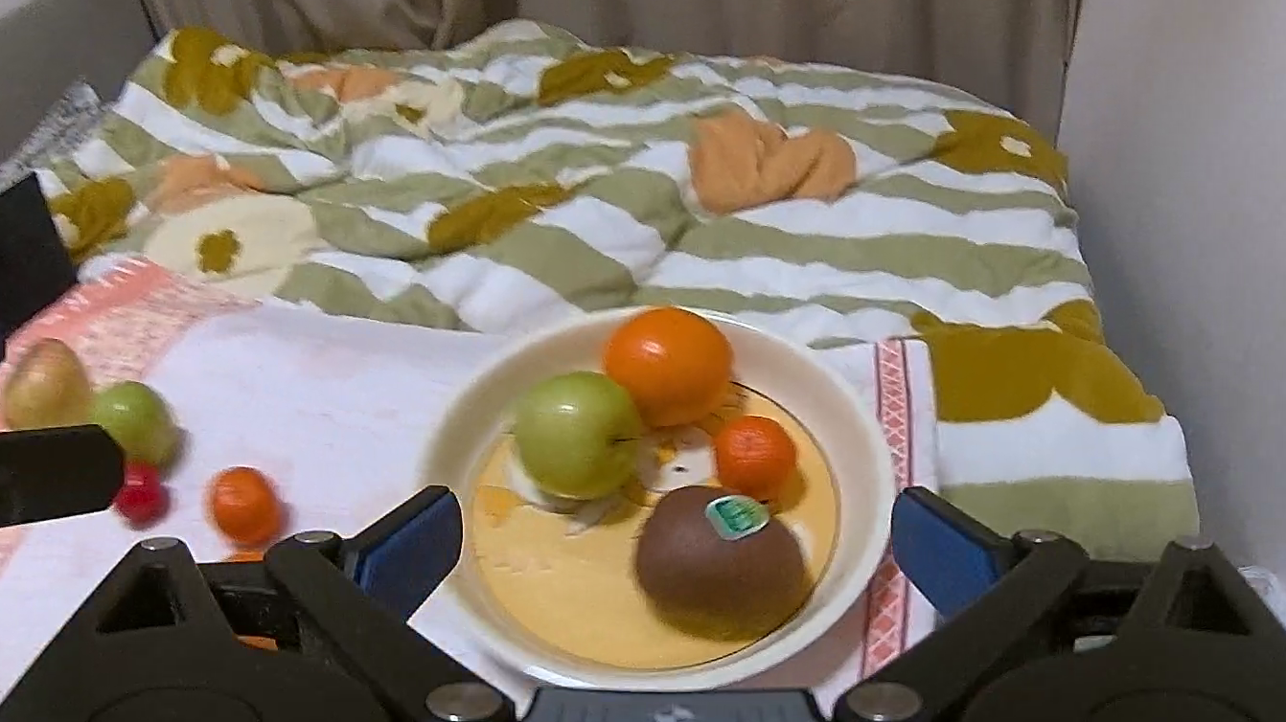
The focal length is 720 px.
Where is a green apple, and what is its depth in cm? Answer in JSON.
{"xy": [578, 430], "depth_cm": 28.1}
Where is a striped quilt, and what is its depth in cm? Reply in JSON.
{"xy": [951, 214], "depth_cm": 80.1}
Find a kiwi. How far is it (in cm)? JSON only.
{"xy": [711, 585], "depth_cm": 24.1}
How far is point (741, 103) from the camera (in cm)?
101.7
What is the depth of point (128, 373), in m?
0.384
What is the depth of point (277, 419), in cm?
35.3
